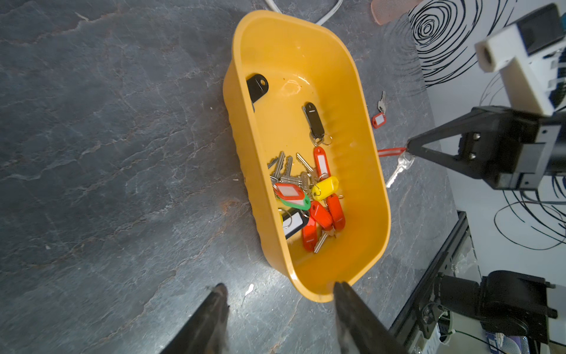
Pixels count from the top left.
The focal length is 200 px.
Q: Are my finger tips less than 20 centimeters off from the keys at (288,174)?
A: Yep
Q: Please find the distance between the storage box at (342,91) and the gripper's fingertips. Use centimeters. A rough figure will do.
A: 24 centimeters
